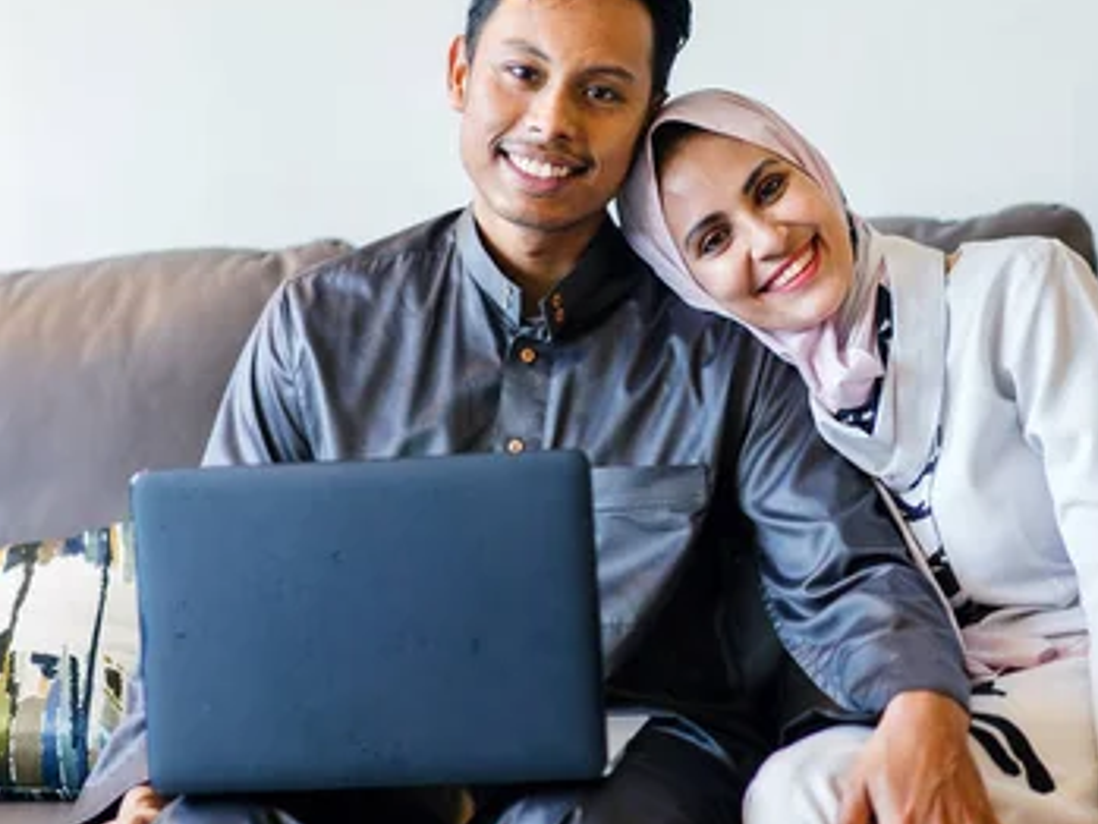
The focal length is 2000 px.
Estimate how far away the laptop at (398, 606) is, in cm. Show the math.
Edges: (137, 618), (600, 618)
Physical size: about 30.3 cm
Size in the image = 600 - 137 = 463 px
Distance from the camera = focal length * physical size / size in the image = 2000 * 30.3 / 463 = 130.9 cm
